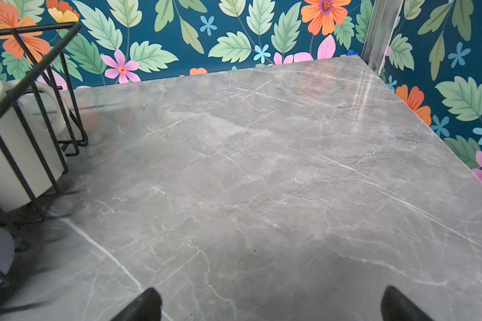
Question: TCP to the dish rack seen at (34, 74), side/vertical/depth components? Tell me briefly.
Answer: Shift 16.6 cm left, 7.6 cm up and 10.7 cm forward.

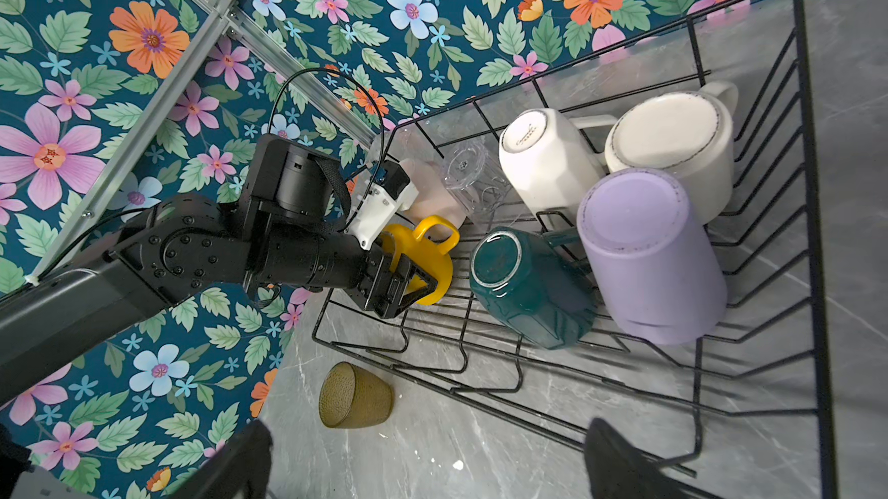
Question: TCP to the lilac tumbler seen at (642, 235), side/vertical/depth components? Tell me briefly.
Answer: Shift 12.9 cm right, 0.3 cm up and 11.8 cm forward.

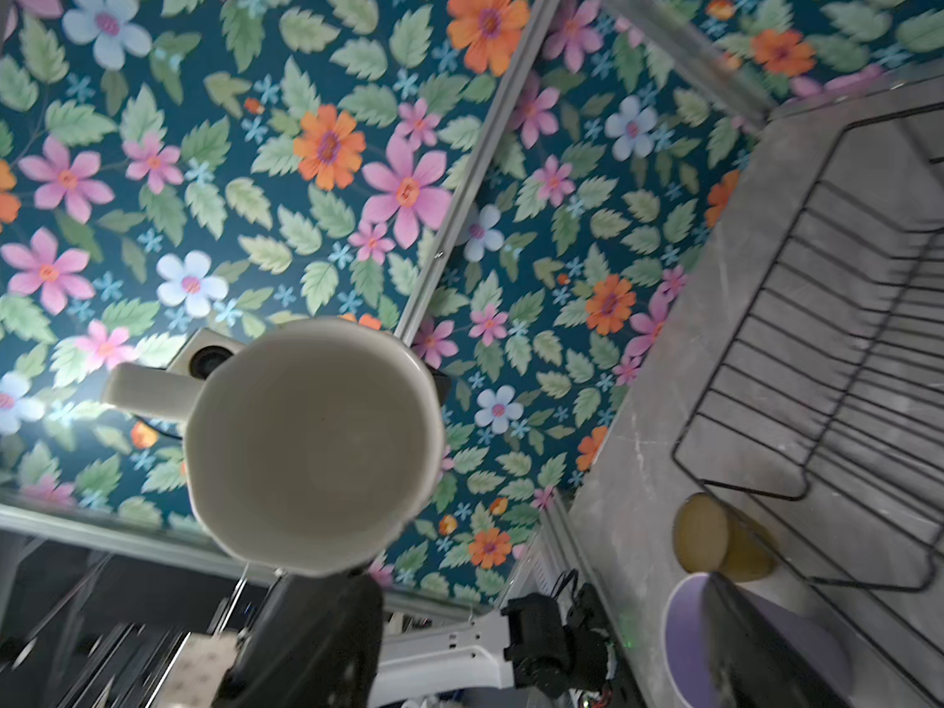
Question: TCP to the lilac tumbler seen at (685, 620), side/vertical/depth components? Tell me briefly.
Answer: Shift 12.9 cm right, 25.3 cm down and 16.1 cm forward.

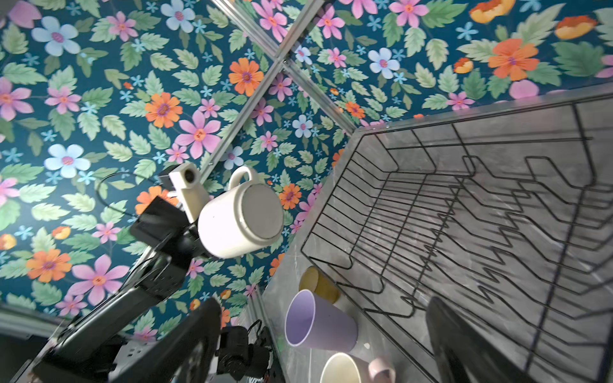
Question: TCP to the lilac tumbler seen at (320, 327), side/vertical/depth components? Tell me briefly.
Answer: Shift 0.5 cm right, 28.4 cm down and 16.9 cm forward.

